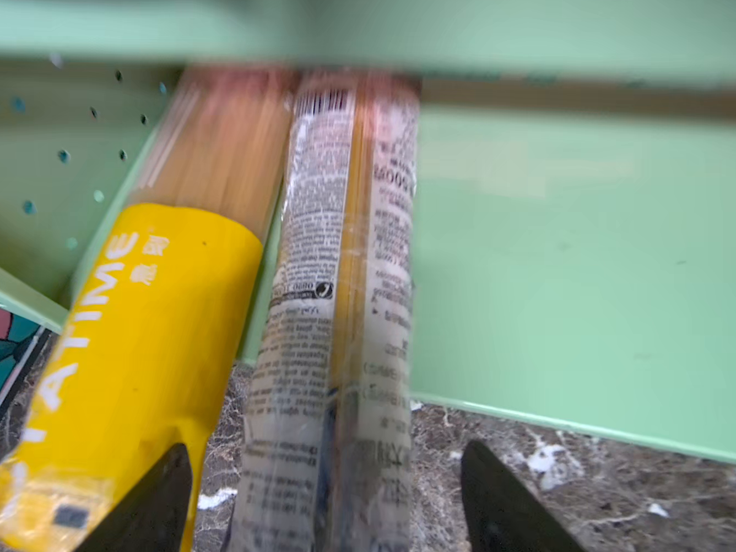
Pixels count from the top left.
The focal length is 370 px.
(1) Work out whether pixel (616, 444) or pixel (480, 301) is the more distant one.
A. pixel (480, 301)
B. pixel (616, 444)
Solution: B.
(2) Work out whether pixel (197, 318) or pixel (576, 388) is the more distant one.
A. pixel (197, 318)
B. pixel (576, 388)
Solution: B.
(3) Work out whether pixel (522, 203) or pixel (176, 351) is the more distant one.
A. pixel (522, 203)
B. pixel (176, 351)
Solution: A.
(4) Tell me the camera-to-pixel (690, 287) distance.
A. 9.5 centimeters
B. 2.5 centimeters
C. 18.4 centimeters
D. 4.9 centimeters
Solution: C.
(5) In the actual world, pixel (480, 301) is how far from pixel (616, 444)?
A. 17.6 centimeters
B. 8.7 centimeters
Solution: A.
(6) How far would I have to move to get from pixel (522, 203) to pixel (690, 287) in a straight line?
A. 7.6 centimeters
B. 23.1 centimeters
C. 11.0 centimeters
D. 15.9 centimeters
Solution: A.
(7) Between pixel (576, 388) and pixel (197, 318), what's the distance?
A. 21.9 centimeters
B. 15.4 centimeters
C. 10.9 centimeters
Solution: B.
